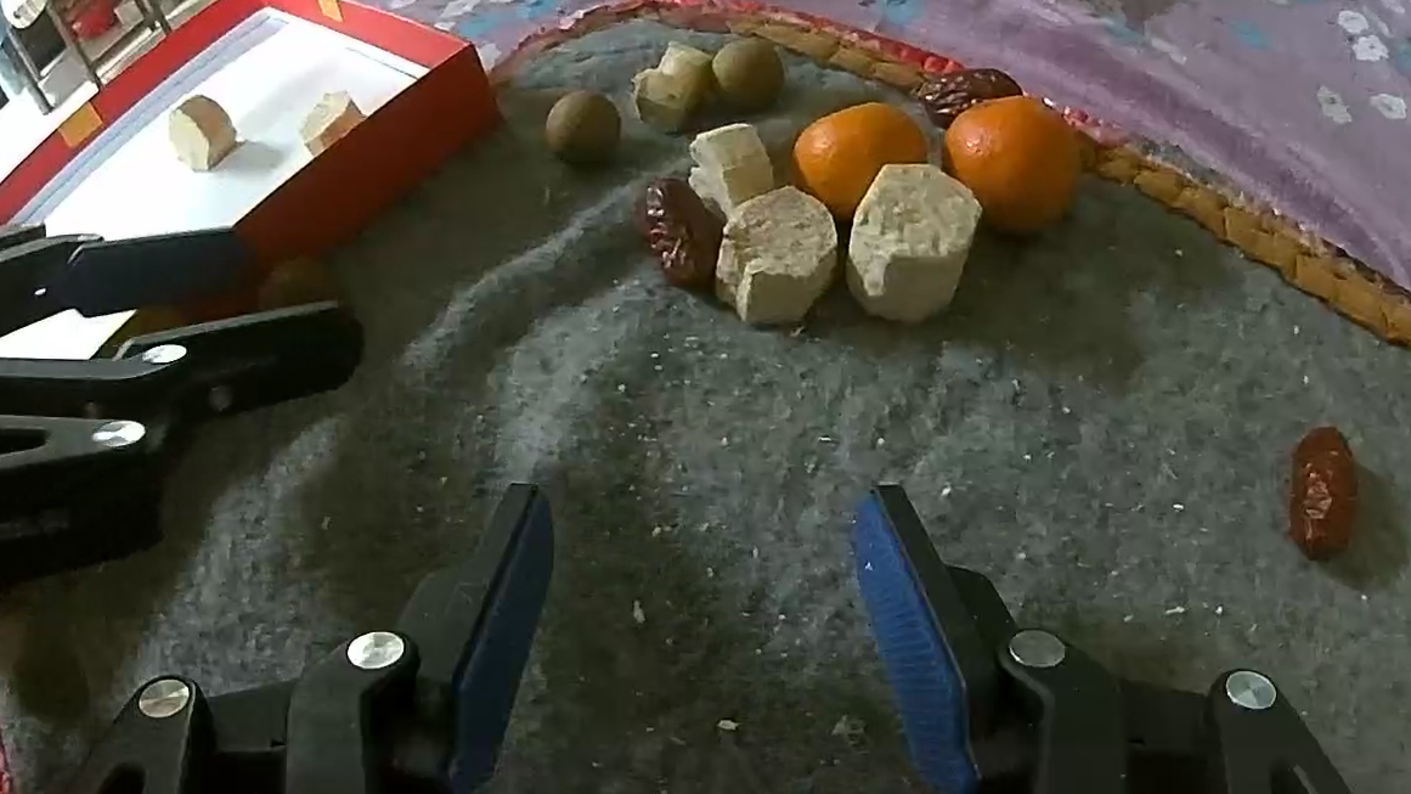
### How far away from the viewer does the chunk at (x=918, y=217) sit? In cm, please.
About 15.3 cm.

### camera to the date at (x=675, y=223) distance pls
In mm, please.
The depth is 183 mm.

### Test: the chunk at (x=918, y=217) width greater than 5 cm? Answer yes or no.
no

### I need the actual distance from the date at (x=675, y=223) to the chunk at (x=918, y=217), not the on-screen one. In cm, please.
6.0 cm

